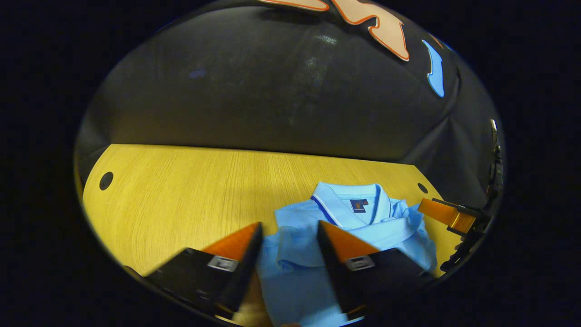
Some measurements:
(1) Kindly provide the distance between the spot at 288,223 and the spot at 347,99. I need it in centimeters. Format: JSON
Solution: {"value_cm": 24.8}
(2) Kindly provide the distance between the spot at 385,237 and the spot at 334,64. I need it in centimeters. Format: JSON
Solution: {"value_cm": 30.4}
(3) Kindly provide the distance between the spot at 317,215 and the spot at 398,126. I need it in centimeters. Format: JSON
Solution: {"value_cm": 31.2}
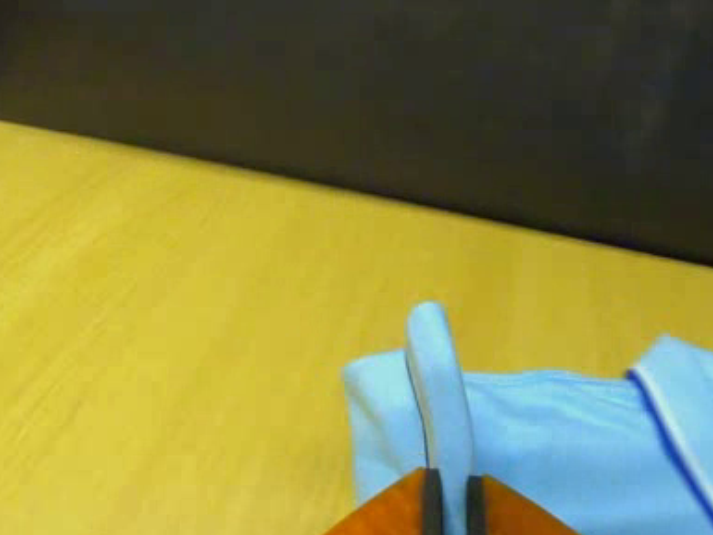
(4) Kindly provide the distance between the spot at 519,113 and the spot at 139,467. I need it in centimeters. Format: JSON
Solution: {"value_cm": 26.9}
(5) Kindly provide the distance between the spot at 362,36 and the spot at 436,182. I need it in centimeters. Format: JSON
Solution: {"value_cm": 11.0}
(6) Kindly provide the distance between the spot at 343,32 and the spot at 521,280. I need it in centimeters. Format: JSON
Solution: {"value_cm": 18.0}
